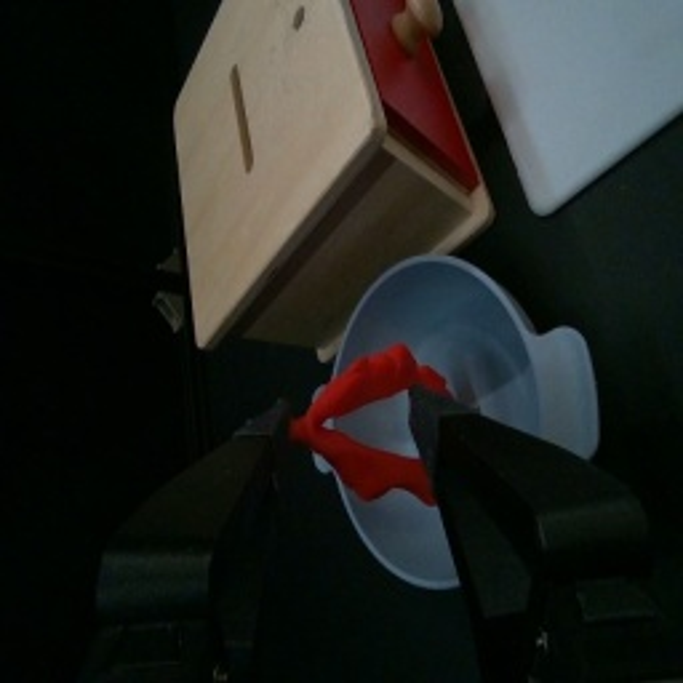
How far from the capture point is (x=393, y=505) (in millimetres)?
249

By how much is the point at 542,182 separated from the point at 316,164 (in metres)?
0.130

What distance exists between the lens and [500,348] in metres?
0.236

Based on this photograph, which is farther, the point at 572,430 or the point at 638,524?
the point at 572,430

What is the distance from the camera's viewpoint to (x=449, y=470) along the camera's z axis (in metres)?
0.118

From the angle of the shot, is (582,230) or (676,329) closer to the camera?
(676,329)

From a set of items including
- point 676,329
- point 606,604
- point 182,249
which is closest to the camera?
point 606,604

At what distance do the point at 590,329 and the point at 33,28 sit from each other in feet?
2.117

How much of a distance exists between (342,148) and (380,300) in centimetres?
8.3

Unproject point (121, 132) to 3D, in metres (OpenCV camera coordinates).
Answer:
(-0.289, -0.207, 0.542)

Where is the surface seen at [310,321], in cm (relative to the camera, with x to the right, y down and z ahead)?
(-2.1, -1.1, 29.0)

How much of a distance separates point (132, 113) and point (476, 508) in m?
0.613

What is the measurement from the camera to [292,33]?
21.5cm

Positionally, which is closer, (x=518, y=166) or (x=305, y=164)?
(x=305, y=164)

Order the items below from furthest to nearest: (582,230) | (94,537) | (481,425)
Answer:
(94,537) → (582,230) → (481,425)

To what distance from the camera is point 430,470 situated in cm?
13.0

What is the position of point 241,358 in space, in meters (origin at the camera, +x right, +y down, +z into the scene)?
(-0.105, 0.013, 0.441)

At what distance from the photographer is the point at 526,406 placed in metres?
0.225

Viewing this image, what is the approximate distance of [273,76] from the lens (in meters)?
0.224

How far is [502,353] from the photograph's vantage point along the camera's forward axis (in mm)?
236

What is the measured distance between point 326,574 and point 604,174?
0.276 meters

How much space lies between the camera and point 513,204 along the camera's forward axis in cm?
24.6

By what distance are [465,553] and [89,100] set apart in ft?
1.998
